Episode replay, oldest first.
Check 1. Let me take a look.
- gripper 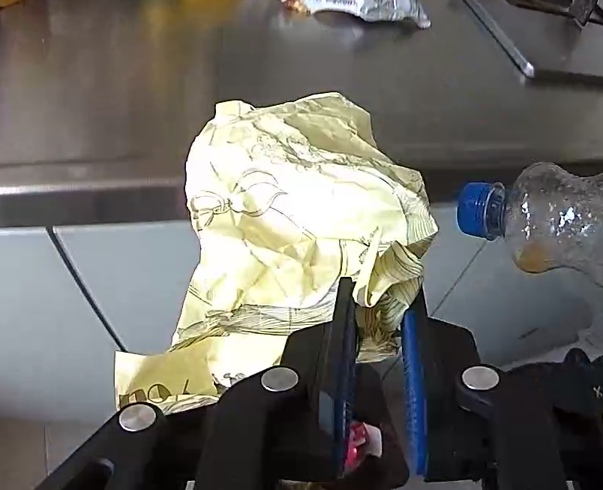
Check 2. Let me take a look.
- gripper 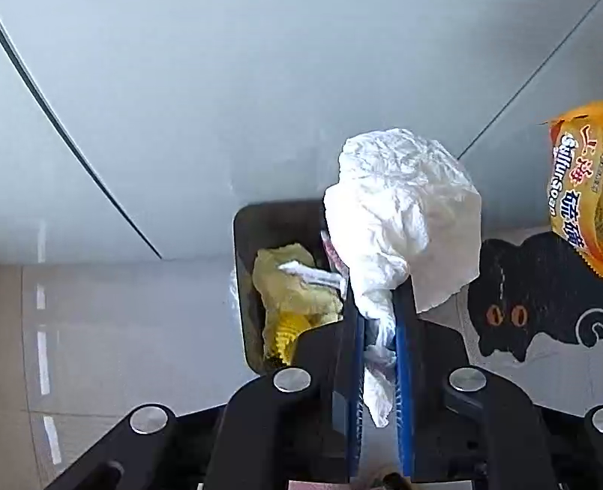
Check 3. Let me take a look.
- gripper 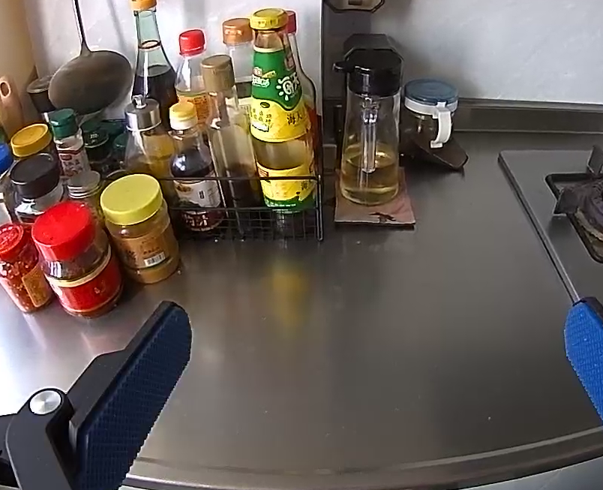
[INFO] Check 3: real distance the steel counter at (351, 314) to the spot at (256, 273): 12.2 cm.
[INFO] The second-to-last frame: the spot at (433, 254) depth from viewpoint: 13.0 cm.
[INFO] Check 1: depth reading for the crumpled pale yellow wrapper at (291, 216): 14.2 cm.
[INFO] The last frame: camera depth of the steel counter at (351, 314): 48.5 cm.
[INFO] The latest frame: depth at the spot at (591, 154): 67.5 cm.
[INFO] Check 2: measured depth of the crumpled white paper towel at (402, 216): 12.6 cm.
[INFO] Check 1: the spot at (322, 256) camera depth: 13.3 cm.
